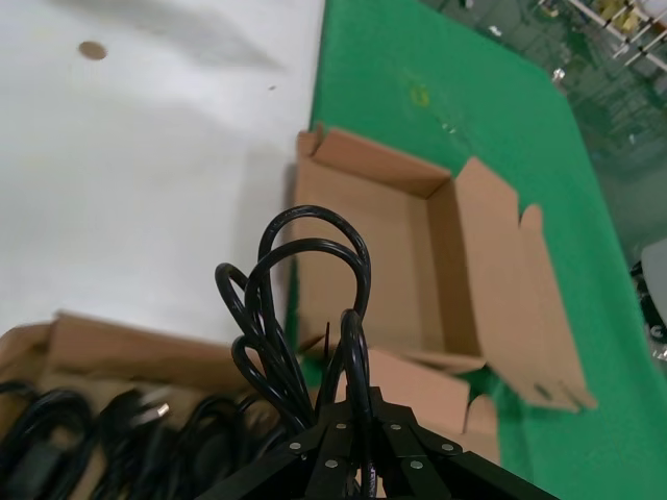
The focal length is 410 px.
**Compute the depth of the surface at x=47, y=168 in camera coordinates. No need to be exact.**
I'd estimate 363 millimetres.

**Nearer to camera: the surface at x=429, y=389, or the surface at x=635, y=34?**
The surface at x=429, y=389, by the look of it.

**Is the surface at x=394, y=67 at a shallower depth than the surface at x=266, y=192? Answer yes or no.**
no

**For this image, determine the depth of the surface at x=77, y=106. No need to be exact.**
Close to 402 millimetres.

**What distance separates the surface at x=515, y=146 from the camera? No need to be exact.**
732 millimetres from the camera.

